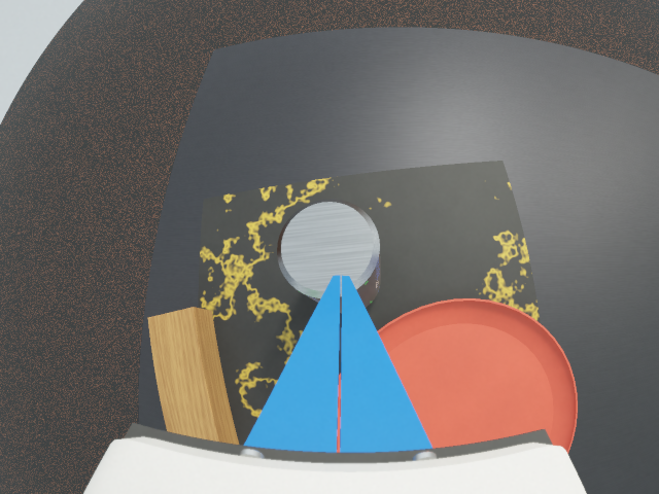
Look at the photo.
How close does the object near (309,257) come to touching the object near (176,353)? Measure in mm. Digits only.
116
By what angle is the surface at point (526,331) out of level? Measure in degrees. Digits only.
26
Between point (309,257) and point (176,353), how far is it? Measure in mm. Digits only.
188
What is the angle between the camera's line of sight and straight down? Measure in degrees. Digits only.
19
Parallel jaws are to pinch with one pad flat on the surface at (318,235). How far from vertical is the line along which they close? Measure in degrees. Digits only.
0
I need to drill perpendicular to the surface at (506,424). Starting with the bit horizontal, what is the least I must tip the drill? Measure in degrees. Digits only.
90
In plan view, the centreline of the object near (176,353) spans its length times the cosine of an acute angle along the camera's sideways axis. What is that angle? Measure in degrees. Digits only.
77
